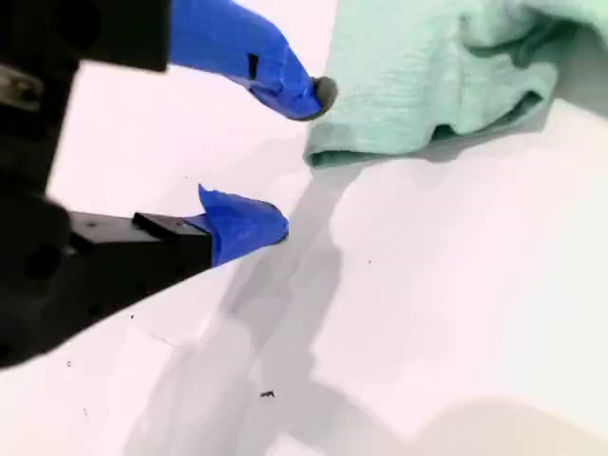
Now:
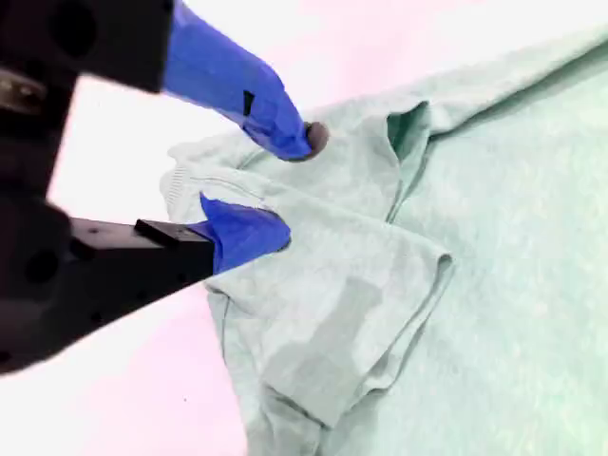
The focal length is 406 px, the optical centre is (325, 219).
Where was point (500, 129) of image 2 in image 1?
out of view
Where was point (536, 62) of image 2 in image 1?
out of view
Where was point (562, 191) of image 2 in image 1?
out of view
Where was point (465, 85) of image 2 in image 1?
out of view
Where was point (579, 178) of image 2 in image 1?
out of view
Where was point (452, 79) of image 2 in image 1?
out of view
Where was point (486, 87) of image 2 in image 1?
out of view
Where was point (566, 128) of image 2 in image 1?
out of view
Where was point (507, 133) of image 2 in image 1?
out of view
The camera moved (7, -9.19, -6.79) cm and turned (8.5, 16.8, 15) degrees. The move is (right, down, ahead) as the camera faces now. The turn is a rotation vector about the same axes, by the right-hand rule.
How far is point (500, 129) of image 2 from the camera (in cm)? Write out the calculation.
Same point in image 1: out of view, so can't triangulate
Depth by eye: about 16.8 cm
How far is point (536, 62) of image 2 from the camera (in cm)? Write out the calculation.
Same point in image 1: out of view, so can't triangulate
Depth by eye: about 16.6 cm
